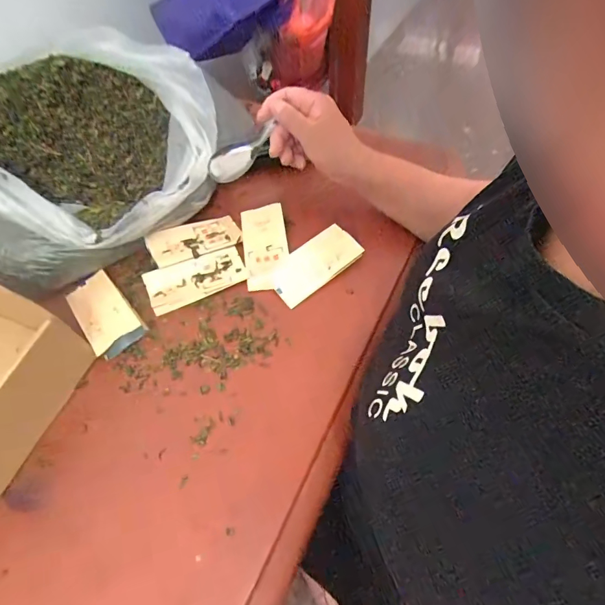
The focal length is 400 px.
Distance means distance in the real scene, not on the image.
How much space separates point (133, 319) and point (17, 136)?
276 millimetres

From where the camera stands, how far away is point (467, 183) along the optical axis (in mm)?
464

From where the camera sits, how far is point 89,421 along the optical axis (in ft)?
1.231

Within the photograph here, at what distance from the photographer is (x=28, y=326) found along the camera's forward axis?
1.415 ft

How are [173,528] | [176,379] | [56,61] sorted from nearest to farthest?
[173,528], [176,379], [56,61]

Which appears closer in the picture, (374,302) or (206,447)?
(206,447)

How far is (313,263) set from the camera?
0.455 meters

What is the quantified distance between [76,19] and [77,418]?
0.430m

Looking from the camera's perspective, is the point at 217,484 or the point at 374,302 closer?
the point at 217,484

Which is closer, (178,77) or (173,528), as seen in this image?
(173,528)

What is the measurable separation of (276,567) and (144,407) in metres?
0.183

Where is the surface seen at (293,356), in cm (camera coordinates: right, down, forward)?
(-1.0, 5.5, 41.2)

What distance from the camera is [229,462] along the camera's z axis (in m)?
0.362

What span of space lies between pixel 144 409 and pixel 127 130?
0.368 metres

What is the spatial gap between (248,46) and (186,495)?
0.776m

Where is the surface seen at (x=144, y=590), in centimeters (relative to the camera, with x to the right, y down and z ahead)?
(-12.3, 22.5, 31.4)

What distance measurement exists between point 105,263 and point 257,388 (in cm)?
22.9

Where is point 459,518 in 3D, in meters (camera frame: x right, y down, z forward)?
(0.113, 0.155, 0.289)

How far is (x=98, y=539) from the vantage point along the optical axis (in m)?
0.328

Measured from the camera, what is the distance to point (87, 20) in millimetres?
448

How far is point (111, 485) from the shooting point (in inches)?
13.64

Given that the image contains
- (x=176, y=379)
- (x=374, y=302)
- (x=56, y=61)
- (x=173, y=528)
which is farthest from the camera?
(x=56, y=61)

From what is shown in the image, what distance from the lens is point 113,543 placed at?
0.327 metres
